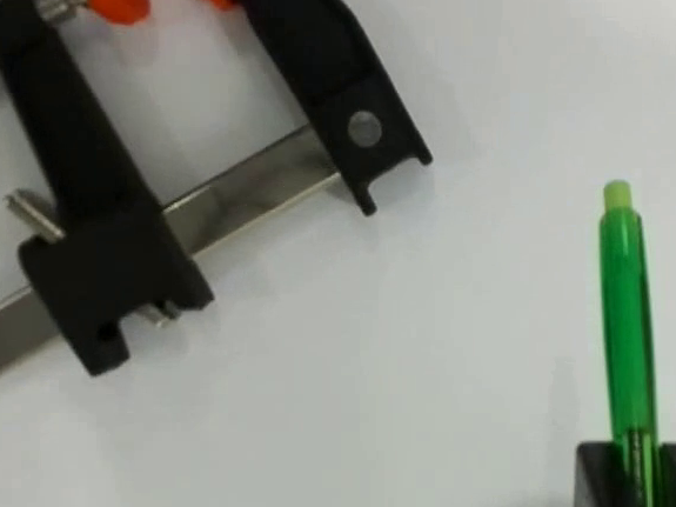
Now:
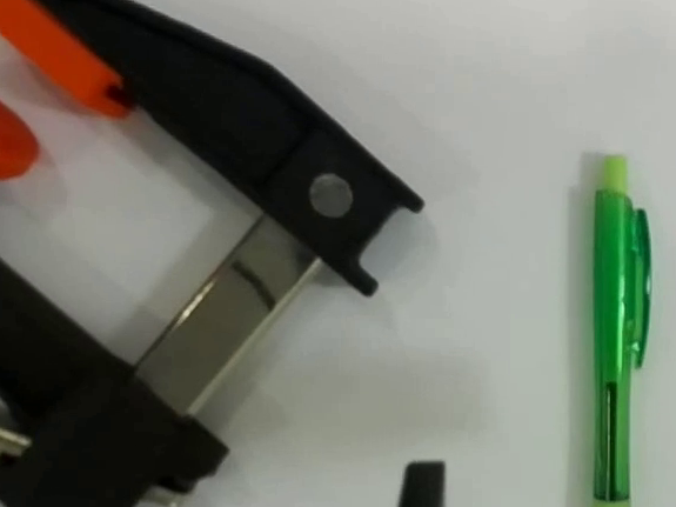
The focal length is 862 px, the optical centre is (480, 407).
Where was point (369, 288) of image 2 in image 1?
[369, 210]
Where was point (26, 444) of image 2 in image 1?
[60, 235]
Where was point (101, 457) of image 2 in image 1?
[118, 265]
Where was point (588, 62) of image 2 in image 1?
[596, 98]
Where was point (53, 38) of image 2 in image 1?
out of view
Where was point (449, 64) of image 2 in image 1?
[490, 60]
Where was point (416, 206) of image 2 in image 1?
[426, 160]
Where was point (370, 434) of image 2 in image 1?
[331, 326]
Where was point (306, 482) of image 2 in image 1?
[266, 346]
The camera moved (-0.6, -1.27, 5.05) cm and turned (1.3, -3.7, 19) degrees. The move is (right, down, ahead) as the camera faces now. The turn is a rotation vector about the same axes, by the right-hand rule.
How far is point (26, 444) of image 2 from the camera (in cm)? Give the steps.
Same point in image 1: (60, 235)
Lens distortion: small
Without the rotation = (60, 235) rotated by (-1.3, 3.7, -19) degrees = (98, 392)
Disparity in x = 98 - 26 = 72 px
Pixels from centre = 98 - 480 = -382 px
Depth = (focal length * move right - pixels from centre * move ahead) / disparity = (862 * (-0.6) - (-382) * 5.05) / 72 = (-517.2 - (-1929.1)) / 72 = 1411.9 / 72 = 19.6 cm
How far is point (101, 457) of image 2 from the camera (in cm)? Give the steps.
Same point in image 1: (118, 265)
Lens distortion: small
Without the rotation = (118, 265) rotated by (-1.3, 3.7, -19) degrees = (159, 401)
Disparity in x = 159 - 101 = 58 px
Pixels from centre = 159 - 480 = -321 px
Depth = (focal length * move right - pixels from centre * move ahead) / disparity = (862 * (-0.6) - (-321) * 5.05) / 58 = (-517.2 - (-1621.05)) / 58 = 1103.85 / 58 = 19.0 cm
